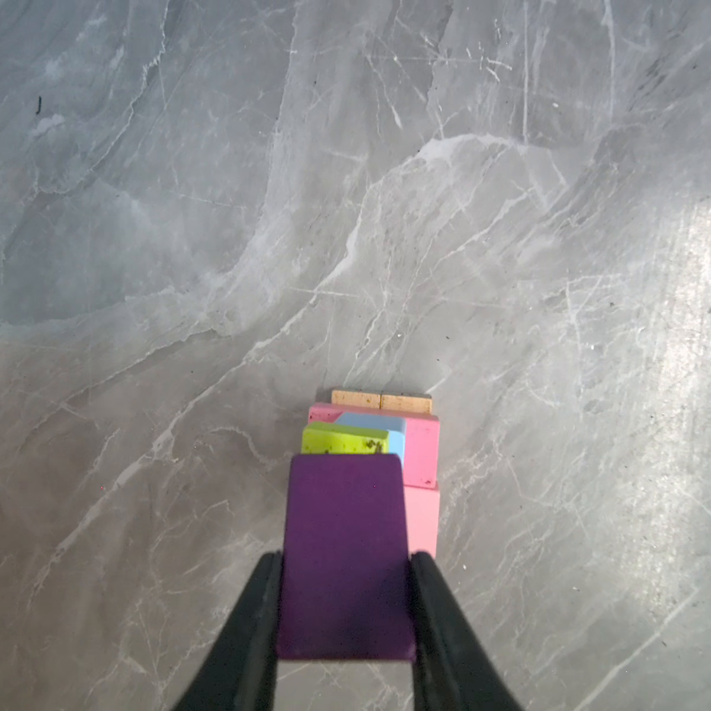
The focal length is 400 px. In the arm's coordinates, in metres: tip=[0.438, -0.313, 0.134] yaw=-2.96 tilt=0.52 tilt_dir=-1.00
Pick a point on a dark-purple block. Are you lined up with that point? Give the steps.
Dark-purple block: at (346, 618)
Going straight down, the gripper lands at: (343, 580)
Gap right in the image ≈ 0.002 m
Gap up in the image ≈ -0.003 m
Image right, in the arm's axes = (cos(yaw), sin(yaw)) = (cos(-2.96), sin(-2.96)) = (-0.984, -0.181)
Image up, in the arm's axes = (-sin(yaw), cos(yaw)) = (0.181, -0.984)
Move = gap right · image right + gap up · image up = 0.002 · (-0.984, -0.181) + (-0.003) · (0.181, -0.984) = (-0.003, 0.003) m
Target = tip + move = (0.438, -0.313) + (-0.003, 0.003) = (0.435, -0.310) m
Distance to move = √((-0.003)² + 0.003²) = 0.004 m
Lined up (within 0.02 m)? 0.004 < 0.02, so yes
